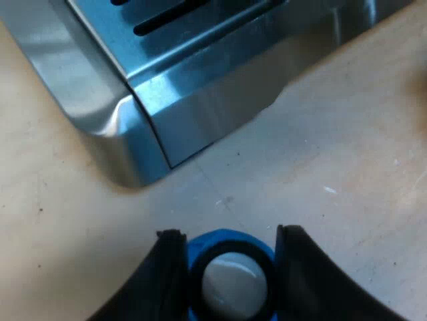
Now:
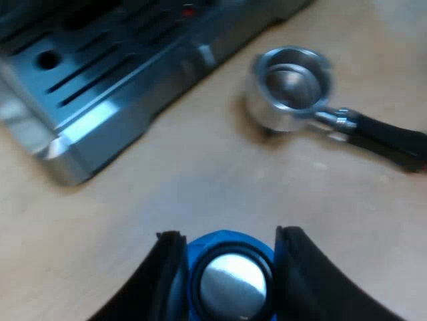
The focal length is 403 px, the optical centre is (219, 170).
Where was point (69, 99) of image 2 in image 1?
[157, 23]
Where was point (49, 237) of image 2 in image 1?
[79, 265]
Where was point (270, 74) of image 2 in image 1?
out of view
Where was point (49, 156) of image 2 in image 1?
[107, 131]
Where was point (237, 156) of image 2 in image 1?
[411, 175]
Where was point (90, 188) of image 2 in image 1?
[159, 189]
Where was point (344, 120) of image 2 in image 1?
out of view
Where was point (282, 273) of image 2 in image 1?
on the gripper
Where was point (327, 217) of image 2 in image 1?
out of view
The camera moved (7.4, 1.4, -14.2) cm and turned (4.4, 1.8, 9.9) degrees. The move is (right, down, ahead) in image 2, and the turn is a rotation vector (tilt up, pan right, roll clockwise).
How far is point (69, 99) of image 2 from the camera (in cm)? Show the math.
Same point in image 1: (157, 23)
Lens distortion: small
With the camera's turn undone = (157, 23) rotated by (-4.4, -1.8, -9.9) degrees = (124, 70)
Shift in x = 124 - 69 = 55 px
Pixels from centre = 124 - 219 = -95 px
Depth = (focal length × move right - pixels from centre × move ahead) / shift = (403 × 7.4 - (-95) × (-14.2)) / 55 = (2982.2 - 1349) / 55 = 1633.2 / 55 = 29.7 cm
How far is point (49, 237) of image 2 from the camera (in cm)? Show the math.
Same point in image 1: (79, 265)
Lens distortion: small
With the camera's turn undone = (79, 265) rotated by (-4.4, -1.8, -9.9) degrees = (83, 324)
Shift in y = 324 - 237 = 87 px
Pixels from centre = 324 - 170 = 154 px
Depth = (focal length × move down - pixels from centre × move ahead) / shift = (403 × 1.4 - 154 × (-14.2)) / 87 = (564.2 - (-2186.8)) / 87 = 2751 / 87 = 31.6 cm
